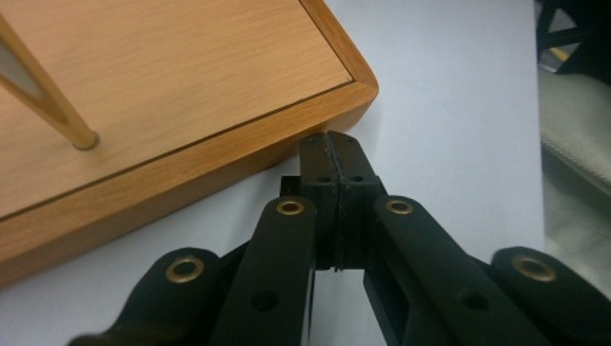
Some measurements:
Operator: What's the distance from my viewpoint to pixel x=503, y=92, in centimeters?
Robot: About 15 centimeters from the camera.
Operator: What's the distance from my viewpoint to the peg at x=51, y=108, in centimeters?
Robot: About 7 centimeters from the camera.
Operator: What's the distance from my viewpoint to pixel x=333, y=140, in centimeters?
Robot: About 10 centimeters from the camera.
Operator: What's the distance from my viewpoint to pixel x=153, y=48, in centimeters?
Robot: About 9 centimeters from the camera.
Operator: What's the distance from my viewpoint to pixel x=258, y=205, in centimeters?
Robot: About 10 centimeters from the camera.
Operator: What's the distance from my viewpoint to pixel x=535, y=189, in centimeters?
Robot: About 13 centimeters from the camera.
